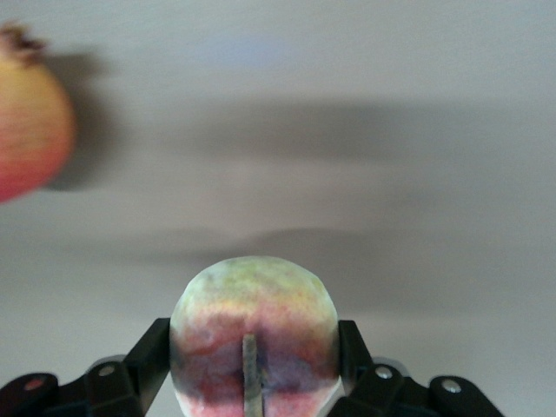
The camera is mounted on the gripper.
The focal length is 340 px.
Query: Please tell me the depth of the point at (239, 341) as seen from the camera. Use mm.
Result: About 124 mm
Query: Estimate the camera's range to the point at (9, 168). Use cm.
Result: About 13 cm
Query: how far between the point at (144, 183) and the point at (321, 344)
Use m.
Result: About 0.13 m
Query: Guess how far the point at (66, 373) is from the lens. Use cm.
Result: About 24 cm
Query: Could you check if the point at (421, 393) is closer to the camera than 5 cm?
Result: Nope
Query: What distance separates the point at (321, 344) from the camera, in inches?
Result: About 5 in
